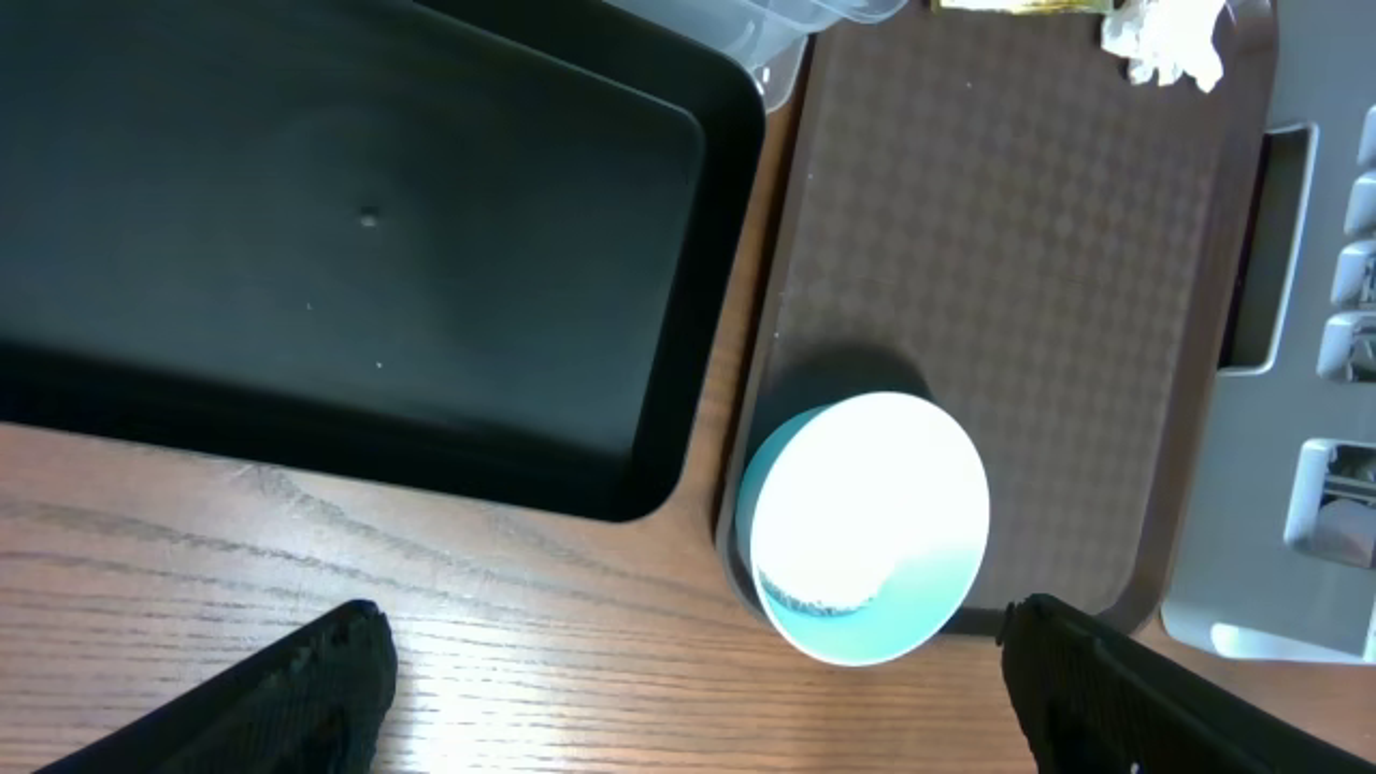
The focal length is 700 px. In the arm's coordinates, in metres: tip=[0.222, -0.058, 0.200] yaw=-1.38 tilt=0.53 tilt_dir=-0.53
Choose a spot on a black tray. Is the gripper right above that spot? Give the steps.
Black tray: pixel (375, 207)
Where the gripper would land: (508, 438)
Gap right in the image: about -0.049 m
Gap up in the image: about 0.090 m
Image right, in the arm's axes = (cos(yaw), sin(yaw)) = (cos(-1.38), sin(-1.38)) = (0.190, -0.982)
Image up, in the arm's axes = (-sin(yaw), cos(yaw)) = (0.982, 0.190)
Move = gap right * image right + gap up * image up = -0.049 * (0.190, -0.982) + 0.090 * (0.982, 0.190) = (0.079, 0.065) m
Target = tip + move = (0.222, -0.058) + (0.079, 0.065) = (0.301, 0.007) m
Distance to move = sqrt(0.079^2 + 0.065^2) = 0.102 m
Lined up (within 0.02 m)? 0.102 >= 0.02, so no
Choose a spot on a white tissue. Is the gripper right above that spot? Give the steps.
White tissue: pixel (1157, 31)
Where the gripper would land: (508, 438)
Gap right in the image: about 0.321 m
Gap up in the image: about 0.203 m
Image right, in the arm's axes = (cos(yaw), sin(yaw)) = (cos(-1.38), sin(-1.38)) = (0.190, -0.982)
Image up, in the arm's axes = (-sin(yaw), cos(yaw)) = (0.982, 0.190)
Move = gap right * image right + gap up * image up = 0.321 * (0.190, -0.982) + 0.203 * (0.982, 0.190) = (0.260, -0.277) m
Target = tip + move = (0.222, -0.058) + (0.260, -0.277) = (0.482, -0.335) m
Distance to move = sqrt(0.260^2 + (-0.277)^2) = 0.380 m
Lined up (within 0.02 m)? 0.380 >= 0.02, so no
